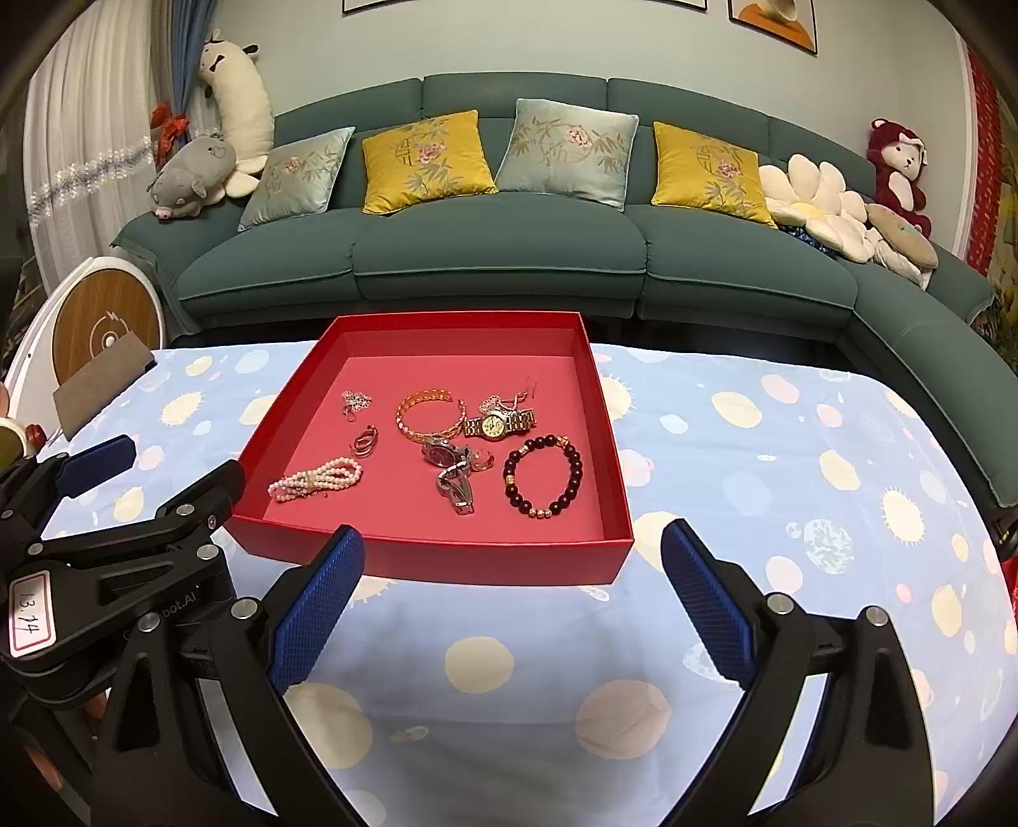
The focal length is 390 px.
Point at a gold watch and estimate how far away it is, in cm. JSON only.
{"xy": [493, 426], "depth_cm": 29.3}
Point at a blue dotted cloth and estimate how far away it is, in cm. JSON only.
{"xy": [446, 705], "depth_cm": 15.2}
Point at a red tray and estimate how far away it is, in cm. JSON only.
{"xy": [475, 354], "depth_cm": 38.0}
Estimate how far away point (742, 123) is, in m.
1.02
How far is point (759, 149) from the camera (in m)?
1.06
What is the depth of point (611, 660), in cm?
16.8
